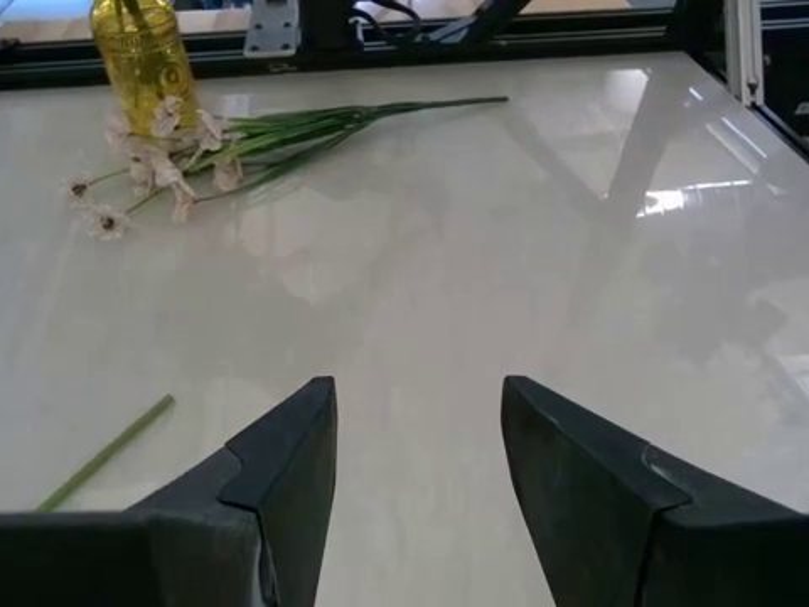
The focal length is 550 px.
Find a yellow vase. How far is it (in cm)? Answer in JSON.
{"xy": [159, 68], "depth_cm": 41.9}
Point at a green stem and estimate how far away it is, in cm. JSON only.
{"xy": [125, 437], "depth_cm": 27.1}
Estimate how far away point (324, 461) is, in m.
0.089
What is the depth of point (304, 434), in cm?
7.8
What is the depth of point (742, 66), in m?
0.501
